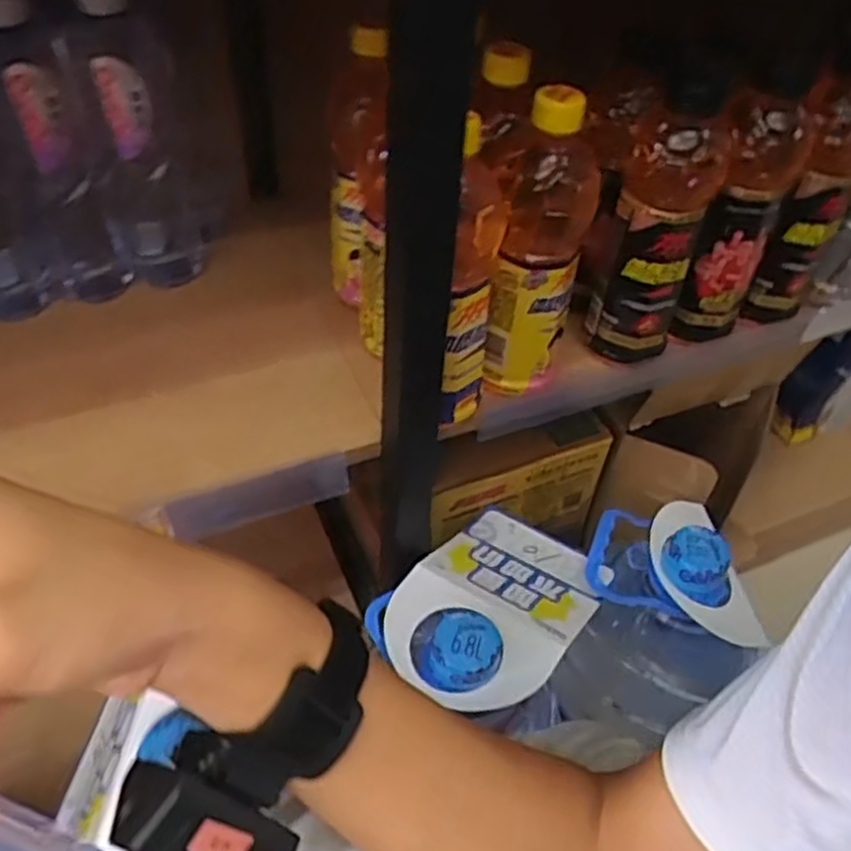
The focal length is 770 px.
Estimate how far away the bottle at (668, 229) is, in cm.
57.2
